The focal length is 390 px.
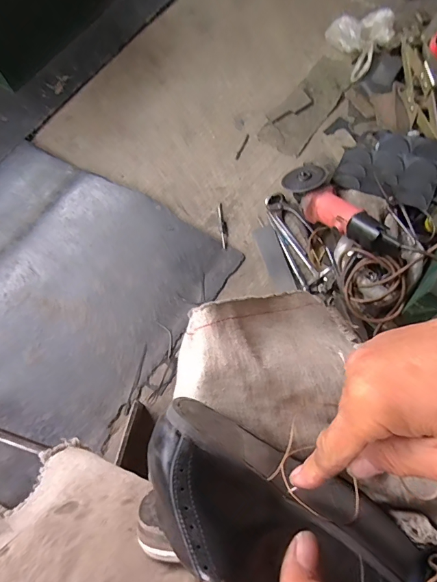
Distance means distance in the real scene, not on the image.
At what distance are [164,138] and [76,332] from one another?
1.568 feet

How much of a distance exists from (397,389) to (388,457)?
0.05 m

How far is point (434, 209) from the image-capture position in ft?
2.38

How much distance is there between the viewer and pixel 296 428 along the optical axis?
28.2 cm

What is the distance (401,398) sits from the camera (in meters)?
0.18

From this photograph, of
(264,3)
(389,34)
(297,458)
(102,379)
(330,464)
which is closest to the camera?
(330,464)

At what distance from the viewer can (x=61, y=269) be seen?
0.79 metres

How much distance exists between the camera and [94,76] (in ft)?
3.09

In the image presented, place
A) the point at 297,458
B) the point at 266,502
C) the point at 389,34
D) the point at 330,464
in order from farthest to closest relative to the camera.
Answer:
the point at 389,34
the point at 297,458
the point at 266,502
the point at 330,464

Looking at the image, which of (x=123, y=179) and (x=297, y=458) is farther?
(x=123, y=179)

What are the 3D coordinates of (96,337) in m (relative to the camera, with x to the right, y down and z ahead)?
(-0.234, 0.089, 0.741)

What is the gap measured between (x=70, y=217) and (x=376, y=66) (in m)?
0.76

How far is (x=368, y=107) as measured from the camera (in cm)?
84.6

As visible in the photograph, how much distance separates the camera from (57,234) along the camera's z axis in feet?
2.68

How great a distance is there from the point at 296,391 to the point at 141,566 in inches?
6.10

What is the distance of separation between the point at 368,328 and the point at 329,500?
50.7 cm

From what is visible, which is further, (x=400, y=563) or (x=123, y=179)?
(x=123, y=179)

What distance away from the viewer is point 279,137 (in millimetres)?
883

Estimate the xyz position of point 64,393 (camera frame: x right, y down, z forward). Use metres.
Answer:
(-0.281, 0.187, 0.707)

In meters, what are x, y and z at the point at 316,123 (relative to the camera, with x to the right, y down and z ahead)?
(0.223, -0.382, 0.883)

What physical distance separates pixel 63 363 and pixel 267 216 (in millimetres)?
506

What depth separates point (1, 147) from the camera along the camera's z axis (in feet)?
2.88

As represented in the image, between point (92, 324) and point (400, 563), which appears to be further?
point (92, 324)
